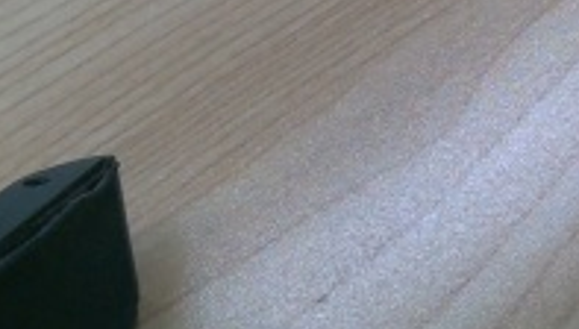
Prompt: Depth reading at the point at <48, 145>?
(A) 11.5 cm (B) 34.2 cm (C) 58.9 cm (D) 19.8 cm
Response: (A) 11.5 cm

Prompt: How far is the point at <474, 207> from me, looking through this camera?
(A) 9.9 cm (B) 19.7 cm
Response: (A) 9.9 cm

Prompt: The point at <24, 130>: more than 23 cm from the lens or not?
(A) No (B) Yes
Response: (A) No

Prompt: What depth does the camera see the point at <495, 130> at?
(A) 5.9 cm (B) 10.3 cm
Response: (B) 10.3 cm

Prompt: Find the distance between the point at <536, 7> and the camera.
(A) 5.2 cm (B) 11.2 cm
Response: (B) 11.2 cm

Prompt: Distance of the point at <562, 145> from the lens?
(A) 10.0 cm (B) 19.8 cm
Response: (A) 10.0 cm

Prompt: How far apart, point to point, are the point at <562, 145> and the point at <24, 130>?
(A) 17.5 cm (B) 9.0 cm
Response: (B) 9.0 cm

